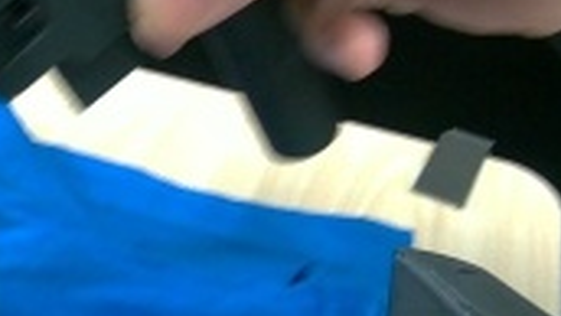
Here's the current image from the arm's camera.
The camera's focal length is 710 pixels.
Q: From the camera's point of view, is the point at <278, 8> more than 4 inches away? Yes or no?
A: yes
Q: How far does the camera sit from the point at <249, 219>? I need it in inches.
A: Somewhere near 10.9 inches.
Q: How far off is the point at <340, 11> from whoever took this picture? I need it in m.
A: About 0.188 metres.
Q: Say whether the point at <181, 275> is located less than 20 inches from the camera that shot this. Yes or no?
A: yes
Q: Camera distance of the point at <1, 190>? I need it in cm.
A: Close to 26.0 centimetres.
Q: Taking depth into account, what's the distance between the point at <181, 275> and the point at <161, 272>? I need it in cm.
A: roughly 0.7 centimetres
